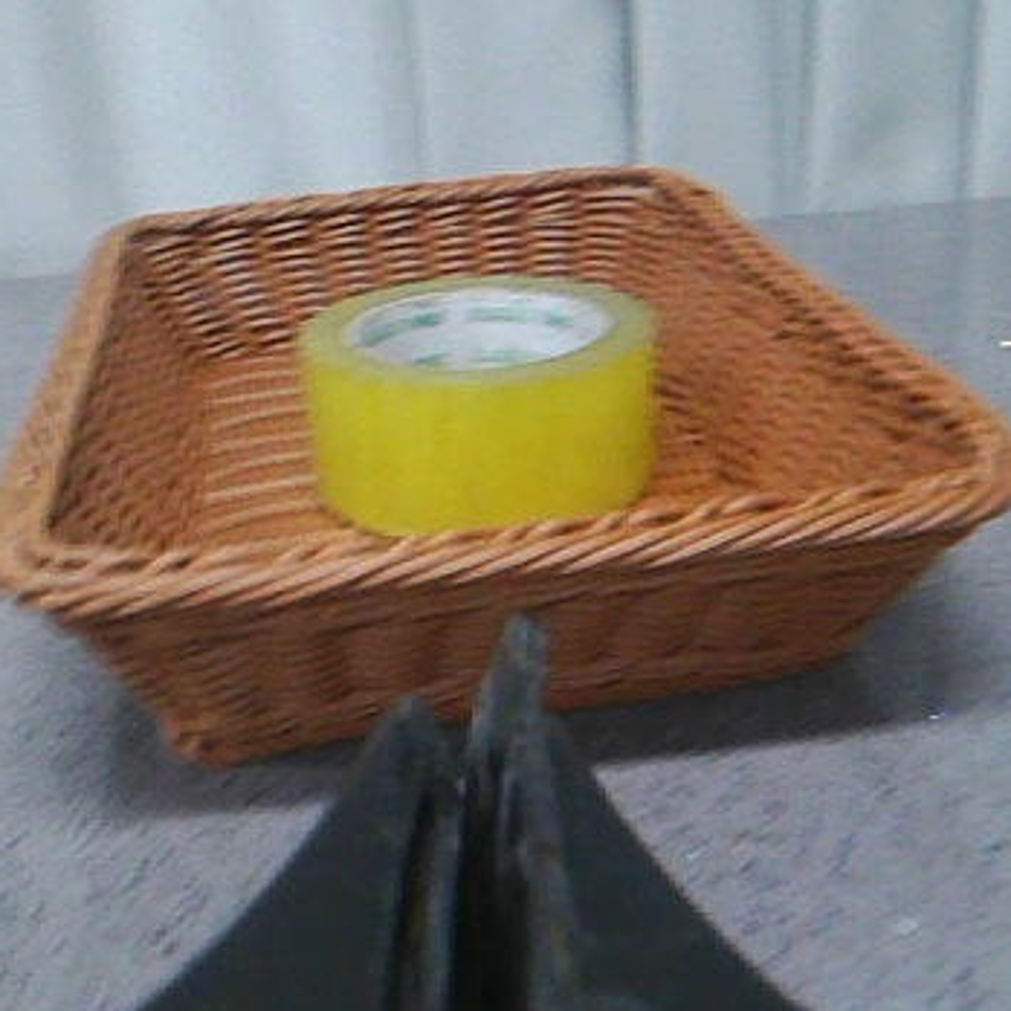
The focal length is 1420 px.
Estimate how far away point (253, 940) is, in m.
0.081
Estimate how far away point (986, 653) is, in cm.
37.2
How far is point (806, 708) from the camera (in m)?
0.352
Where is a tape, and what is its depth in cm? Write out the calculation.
Location: (470, 398)
Edges: (310, 416), (650, 386)
Apparent size = √((650 - 310)² + (416 - 386)²) = 341 px
Real size ≈ 10.2 cm
Depth = focal length · real size / apparent size = 1420 · 10.2 / 341 = 42.5 cm
